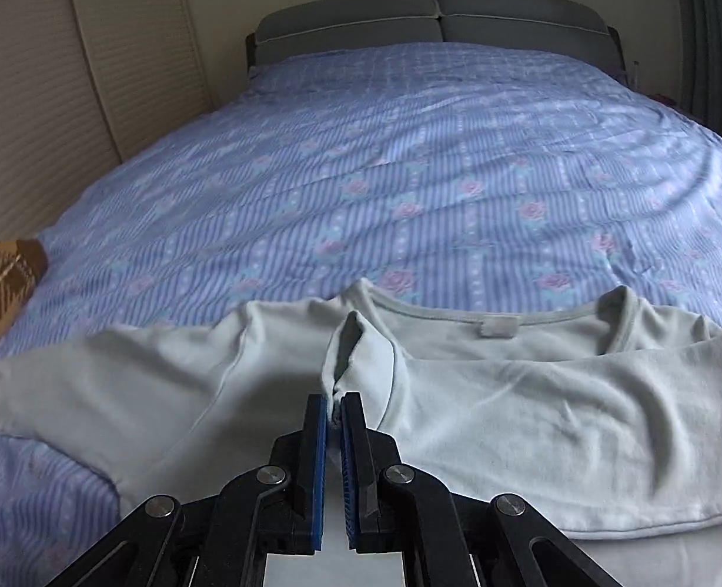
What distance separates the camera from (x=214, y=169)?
446mm

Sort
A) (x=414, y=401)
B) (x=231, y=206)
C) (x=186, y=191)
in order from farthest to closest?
(x=186, y=191)
(x=231, y=206)
(x=414, y=401)

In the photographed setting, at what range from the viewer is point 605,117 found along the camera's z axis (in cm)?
51.8

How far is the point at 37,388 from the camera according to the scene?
7.58 inches

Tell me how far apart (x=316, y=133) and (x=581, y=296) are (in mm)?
422

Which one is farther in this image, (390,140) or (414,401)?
(390,140)

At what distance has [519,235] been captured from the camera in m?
0.242

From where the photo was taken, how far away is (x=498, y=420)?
145 mm

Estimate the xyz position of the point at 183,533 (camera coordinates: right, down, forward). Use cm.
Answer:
(-3.6, 5.0, 5.6)

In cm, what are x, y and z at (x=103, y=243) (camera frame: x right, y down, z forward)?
(-30.5, -6.4, 35.0)

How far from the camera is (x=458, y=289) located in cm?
21.5

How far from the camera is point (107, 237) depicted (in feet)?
1.168

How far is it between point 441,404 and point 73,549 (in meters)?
0.209

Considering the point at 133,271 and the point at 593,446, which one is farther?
the point at 133,271

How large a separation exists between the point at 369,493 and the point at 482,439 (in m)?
0.086

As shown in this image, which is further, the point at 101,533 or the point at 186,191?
the point at 186,191

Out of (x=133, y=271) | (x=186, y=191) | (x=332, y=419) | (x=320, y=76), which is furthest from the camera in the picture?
(x=320, y=76)

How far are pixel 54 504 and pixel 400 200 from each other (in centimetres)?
33.1

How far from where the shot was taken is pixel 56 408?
0.583 feet

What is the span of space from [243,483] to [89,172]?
5.104 feet

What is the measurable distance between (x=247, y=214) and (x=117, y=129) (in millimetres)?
1454

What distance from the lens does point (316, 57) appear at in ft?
4.107

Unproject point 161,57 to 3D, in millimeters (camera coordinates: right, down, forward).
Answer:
(-997, -1246, 1370)
